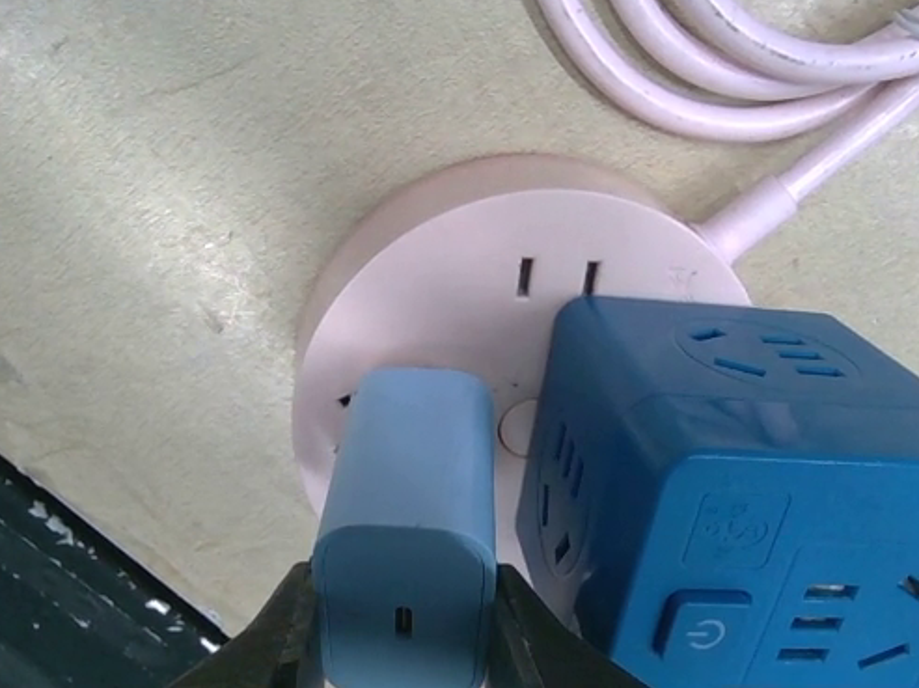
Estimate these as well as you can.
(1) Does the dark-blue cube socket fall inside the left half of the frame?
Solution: no
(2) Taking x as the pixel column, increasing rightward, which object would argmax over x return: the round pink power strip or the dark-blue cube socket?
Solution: the dark-blue cube socket
